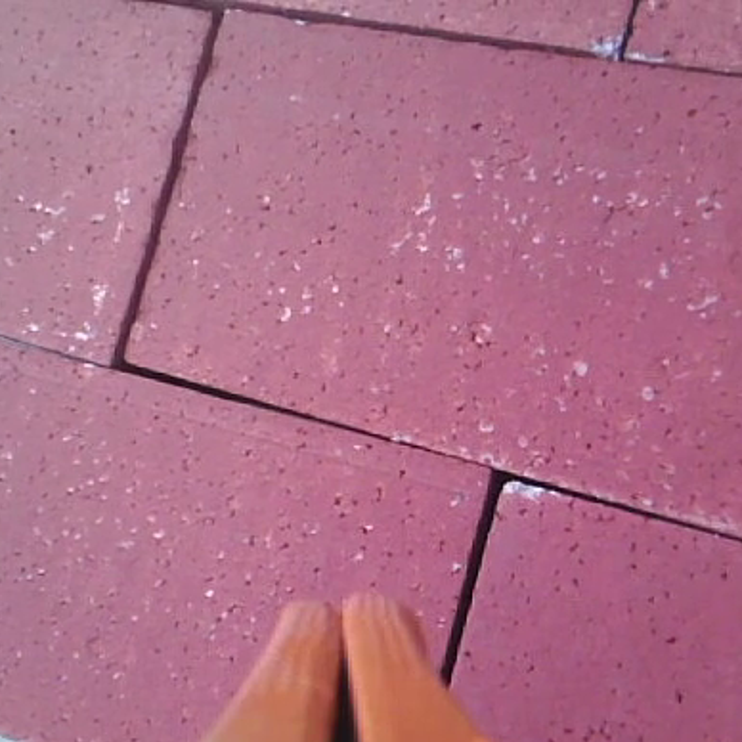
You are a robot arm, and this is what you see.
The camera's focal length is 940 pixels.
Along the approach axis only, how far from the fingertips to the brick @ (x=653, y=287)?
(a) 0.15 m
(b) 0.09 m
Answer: (a)
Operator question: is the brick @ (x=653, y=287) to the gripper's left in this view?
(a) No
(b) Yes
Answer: (a)
